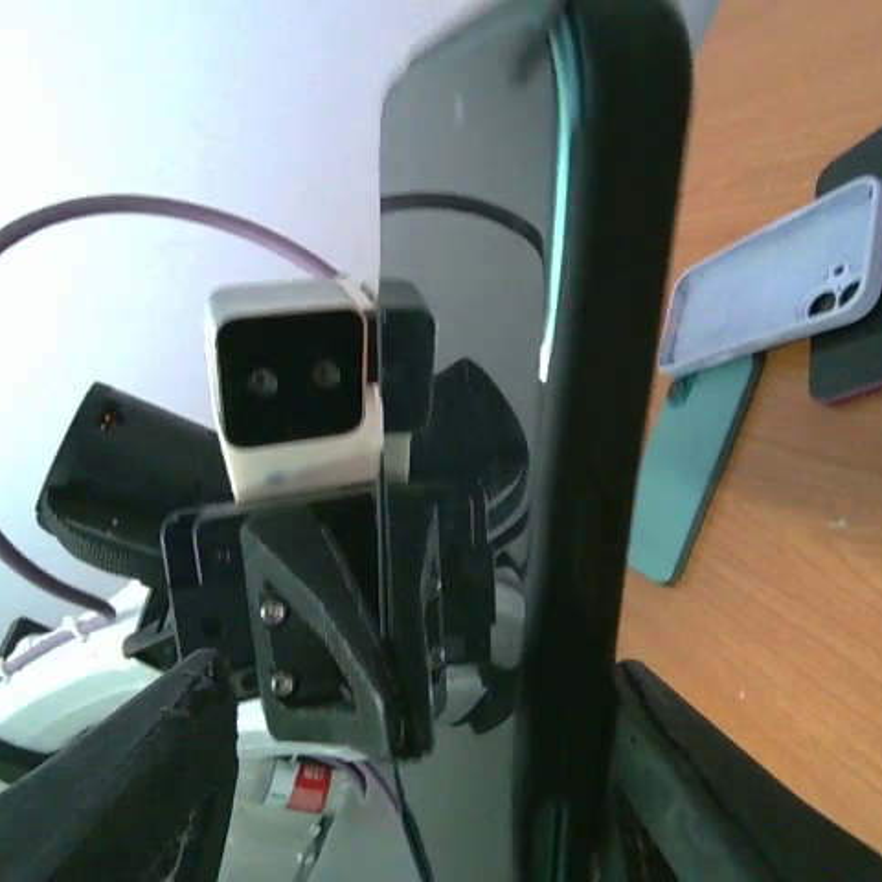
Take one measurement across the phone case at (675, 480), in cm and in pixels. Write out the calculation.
True span ≈ 13.4 cm
Edge pixels: (639, 572), (722, 363)
Span in pixels = √((722 − 639)² + (572 − 363)²) = 225 px
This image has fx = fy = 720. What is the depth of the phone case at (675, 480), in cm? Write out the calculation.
Depth = focal length × true span ÷ span in pixels = 720 × 13.4 ÷ 225 = 42.9 cm
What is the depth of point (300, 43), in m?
0.616
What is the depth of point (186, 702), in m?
0.077
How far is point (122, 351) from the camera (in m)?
0.648
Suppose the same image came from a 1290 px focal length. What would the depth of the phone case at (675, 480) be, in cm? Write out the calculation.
Depth = focal length × true span ÷ span in pixels = 1290 × 13.4 ÷ 225 = 76.8 cm
